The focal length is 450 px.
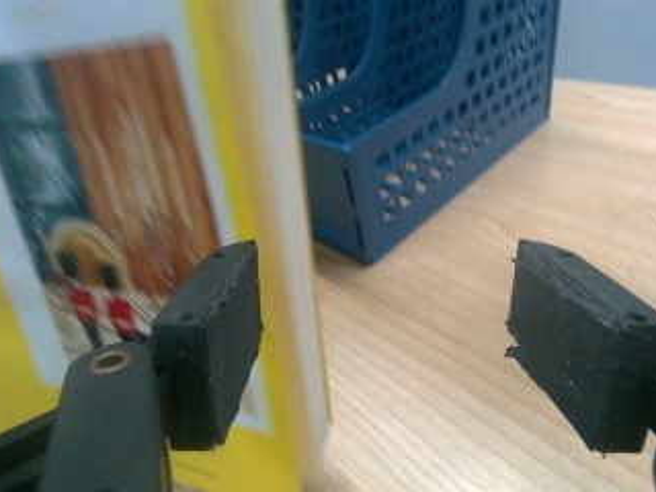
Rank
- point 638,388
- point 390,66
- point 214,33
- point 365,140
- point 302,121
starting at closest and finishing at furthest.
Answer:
point 638,388 → point 214,33 → point 365,140 → point 302,121 → point 390,66

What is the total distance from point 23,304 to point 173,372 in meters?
0.147

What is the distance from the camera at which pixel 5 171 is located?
6.12 inches

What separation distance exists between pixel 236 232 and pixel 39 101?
0.242 ft

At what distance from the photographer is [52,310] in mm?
175

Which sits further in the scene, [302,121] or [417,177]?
[302,121]

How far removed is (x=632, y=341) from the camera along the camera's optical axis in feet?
0.199

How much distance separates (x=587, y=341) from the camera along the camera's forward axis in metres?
0.068

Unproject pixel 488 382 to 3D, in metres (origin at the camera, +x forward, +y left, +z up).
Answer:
(0.217, -0.080, -0.068)

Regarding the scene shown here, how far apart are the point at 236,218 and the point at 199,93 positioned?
0.121ft

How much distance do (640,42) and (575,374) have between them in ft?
6.674

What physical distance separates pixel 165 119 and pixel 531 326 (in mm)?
112

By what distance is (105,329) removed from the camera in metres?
0.171

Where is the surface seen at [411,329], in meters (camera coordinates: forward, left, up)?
(0.255, -0.048, -0.048)

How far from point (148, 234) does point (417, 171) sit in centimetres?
20.1

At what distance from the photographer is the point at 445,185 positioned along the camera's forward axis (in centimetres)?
33.2

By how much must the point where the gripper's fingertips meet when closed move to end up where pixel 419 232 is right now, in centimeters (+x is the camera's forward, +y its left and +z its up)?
(21.1, -5.3, 1.6)

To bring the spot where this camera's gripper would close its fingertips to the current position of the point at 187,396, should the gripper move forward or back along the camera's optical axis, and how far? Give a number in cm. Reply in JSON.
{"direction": "back", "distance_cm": 4.4}

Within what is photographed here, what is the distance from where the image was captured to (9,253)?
0.556 ft

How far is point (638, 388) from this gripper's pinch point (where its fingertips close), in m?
0.060

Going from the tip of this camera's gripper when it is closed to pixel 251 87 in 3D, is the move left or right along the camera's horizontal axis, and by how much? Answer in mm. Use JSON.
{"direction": "left", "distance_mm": 35}

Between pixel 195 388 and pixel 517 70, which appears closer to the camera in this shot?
pixel 195 388

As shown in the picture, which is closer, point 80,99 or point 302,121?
point 80,99

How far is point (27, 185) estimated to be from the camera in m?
0.155

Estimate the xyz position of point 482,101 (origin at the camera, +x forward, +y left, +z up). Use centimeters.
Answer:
(32.7, -11.6, 10.8)

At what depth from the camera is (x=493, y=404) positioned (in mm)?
208

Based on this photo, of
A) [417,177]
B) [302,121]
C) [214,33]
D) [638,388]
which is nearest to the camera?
[638,388]
